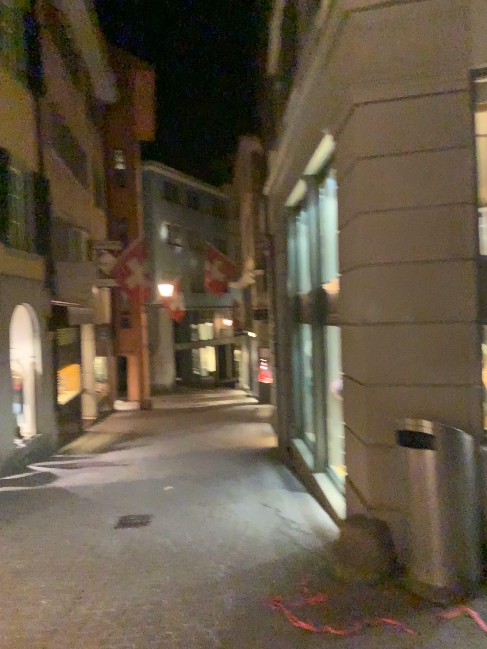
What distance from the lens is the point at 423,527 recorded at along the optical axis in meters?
3.58

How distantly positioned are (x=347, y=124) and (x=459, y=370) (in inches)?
82.5

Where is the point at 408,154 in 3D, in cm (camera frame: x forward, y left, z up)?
(409, -126, 123)

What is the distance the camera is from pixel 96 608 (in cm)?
383

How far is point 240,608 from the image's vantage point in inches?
145

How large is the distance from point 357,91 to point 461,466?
2895mm

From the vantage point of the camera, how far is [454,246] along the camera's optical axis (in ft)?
13.2

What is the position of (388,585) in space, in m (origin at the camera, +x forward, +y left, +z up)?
(3.83, -1.04, -1.91)

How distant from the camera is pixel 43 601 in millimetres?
3979

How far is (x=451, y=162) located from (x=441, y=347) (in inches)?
54.3

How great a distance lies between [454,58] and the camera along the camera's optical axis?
12.9 ft

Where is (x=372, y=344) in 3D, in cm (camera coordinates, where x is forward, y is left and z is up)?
(427, -103, -22)

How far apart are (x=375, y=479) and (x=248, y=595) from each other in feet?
4.27

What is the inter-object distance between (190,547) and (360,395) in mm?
2134

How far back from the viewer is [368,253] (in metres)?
4.23

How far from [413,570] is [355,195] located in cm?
277

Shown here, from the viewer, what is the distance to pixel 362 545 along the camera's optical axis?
13.1 feet

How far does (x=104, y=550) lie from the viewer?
196 inches
